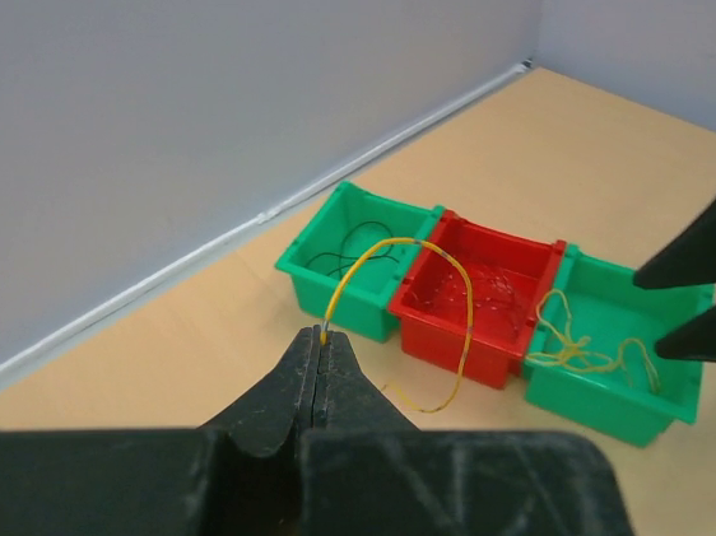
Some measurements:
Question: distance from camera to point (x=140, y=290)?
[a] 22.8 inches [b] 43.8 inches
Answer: a

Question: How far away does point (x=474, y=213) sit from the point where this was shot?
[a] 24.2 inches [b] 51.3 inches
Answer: a

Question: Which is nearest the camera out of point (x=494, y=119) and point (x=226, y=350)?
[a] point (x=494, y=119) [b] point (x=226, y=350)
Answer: b

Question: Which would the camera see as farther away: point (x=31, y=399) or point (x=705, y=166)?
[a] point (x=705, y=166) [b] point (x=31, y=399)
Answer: a

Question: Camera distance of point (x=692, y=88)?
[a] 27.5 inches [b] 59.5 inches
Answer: a

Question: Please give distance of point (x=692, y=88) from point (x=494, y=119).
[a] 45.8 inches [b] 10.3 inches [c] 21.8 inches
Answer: b

